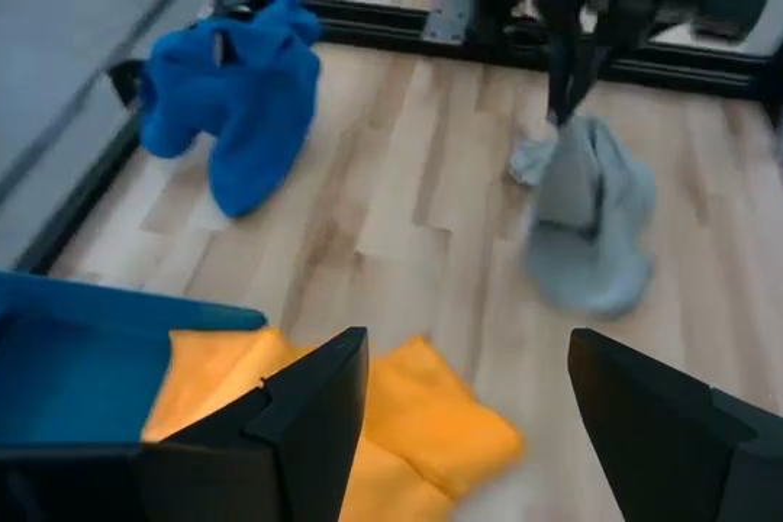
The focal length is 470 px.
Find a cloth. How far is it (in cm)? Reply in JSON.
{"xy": [238, 94], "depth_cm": 43.9}
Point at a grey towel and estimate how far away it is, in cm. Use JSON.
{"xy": [589, 268], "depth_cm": 45.2}
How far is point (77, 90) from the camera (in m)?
1.802
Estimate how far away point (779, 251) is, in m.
0.471
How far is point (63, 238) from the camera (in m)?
0.443
